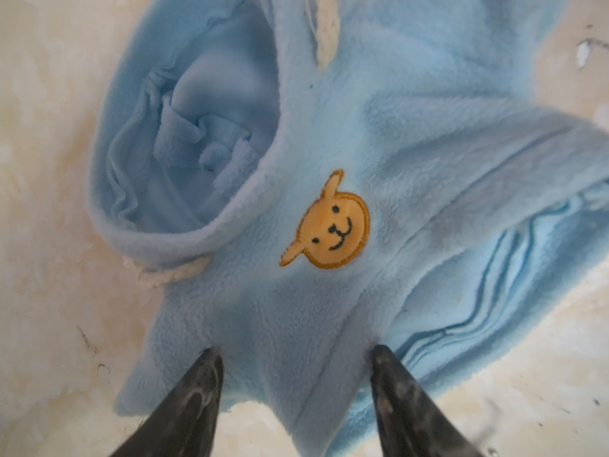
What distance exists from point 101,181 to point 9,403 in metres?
0.264

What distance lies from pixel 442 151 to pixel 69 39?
19.8 cm

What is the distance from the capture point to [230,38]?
0.332 feet

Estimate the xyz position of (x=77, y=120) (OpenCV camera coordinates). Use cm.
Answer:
(-13.4, -5.9, 14.1)

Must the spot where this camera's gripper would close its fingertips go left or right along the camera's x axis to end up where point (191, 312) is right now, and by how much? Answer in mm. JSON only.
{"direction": "left", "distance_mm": 36}

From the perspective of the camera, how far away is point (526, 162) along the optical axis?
0.067m

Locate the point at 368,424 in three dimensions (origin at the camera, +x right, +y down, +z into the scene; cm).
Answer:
(2.6, 7.5, 11.0)

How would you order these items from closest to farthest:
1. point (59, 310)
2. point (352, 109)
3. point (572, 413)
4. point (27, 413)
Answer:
point (352, 109)
point (572, 413)
point (59, 310)
point (27, 413)

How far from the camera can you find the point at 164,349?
9.4cm

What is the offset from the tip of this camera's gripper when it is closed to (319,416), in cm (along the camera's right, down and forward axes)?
(1.1, 1.7, 0.0)

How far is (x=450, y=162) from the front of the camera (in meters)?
0.079

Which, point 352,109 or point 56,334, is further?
point 56,334

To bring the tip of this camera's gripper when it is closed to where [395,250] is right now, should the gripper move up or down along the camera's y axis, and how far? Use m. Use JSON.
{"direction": "up", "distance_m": 0.040}

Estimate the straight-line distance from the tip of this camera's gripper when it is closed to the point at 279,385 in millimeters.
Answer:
11

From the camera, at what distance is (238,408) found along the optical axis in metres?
0.149

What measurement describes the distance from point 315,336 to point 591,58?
0.412 ft

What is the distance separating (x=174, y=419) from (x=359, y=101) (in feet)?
0.325

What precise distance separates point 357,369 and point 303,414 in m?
0.026

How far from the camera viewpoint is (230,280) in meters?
0.092

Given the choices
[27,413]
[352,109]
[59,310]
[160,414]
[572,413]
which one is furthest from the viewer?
[27,413]

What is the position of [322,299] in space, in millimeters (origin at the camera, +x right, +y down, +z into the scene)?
(7, 26, 101)

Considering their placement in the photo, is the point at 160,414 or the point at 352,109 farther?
the point at 352,109

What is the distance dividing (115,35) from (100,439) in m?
0.256

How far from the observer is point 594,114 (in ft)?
0.281

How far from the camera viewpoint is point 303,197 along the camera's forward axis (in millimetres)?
93

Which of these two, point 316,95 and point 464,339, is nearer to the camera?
point 316,95

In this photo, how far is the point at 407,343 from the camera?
108 millimetres
